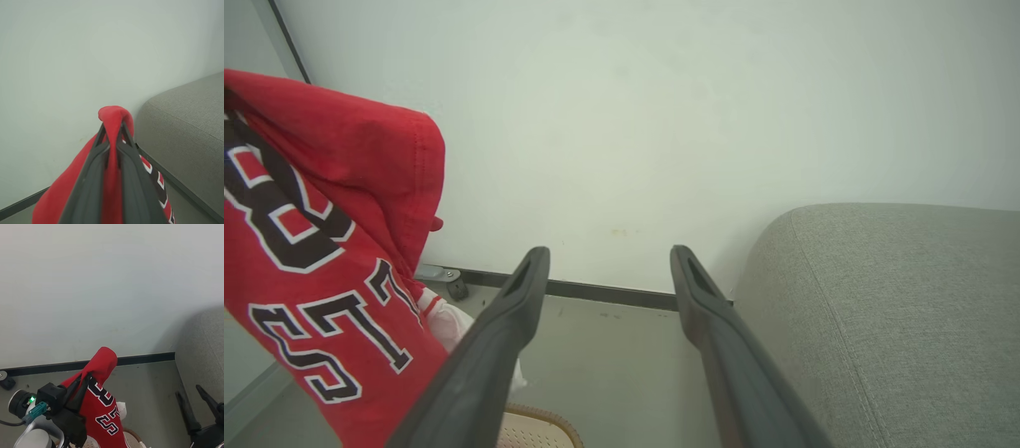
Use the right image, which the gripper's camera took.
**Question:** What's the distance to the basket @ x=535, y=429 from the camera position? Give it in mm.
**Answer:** 407 mm.

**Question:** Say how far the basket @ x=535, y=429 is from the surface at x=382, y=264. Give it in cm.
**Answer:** 33.4 cm.

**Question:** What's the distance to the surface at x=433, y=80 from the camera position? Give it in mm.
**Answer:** 534 mm.

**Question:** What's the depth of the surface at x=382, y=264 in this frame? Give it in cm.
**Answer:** 17.6 cm.

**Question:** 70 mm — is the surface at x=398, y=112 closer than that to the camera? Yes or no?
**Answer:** No.

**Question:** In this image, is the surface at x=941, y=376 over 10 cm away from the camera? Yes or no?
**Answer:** Yes.

